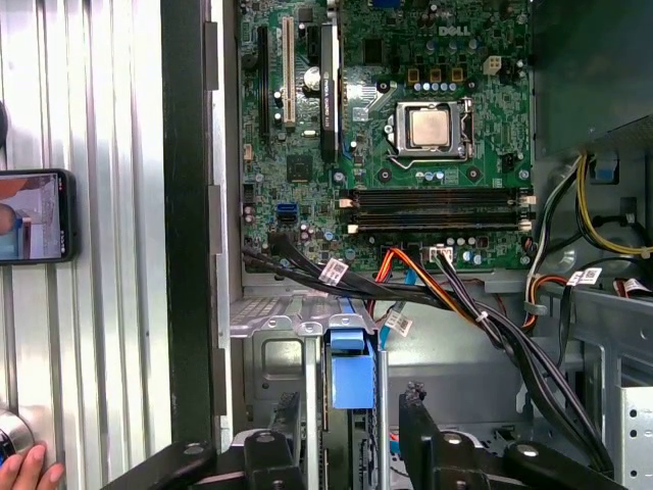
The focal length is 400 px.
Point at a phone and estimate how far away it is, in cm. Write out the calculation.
Location: (37, 198)
Edge pixels: (38, 169), (38, 262)
Size in pixels = 262 − 169 = 93 px
Real size ≈ 7.9 cm
Depth = focal length × real size / size in pixels = 400 × 7.9 / 93 = 34.0 cm
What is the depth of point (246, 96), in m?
0.336
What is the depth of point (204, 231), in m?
0.180
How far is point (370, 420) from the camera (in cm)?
20.9
